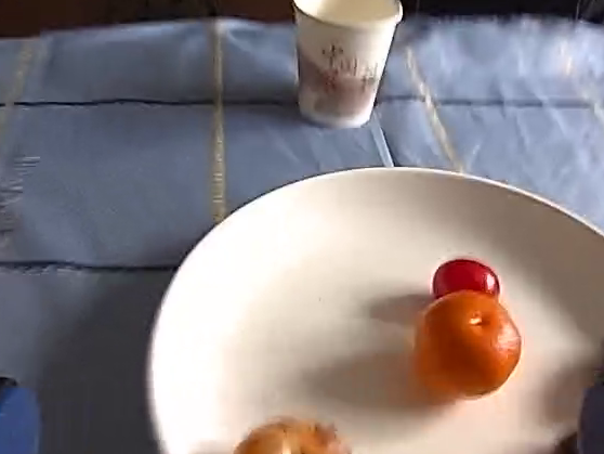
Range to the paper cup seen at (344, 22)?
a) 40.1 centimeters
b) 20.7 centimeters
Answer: a
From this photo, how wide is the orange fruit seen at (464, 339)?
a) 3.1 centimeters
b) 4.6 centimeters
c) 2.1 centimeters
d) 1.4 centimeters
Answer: b
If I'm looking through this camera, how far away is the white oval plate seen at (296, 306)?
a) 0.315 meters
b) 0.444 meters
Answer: a
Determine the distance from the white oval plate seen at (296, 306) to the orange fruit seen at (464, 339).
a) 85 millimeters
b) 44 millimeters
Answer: a
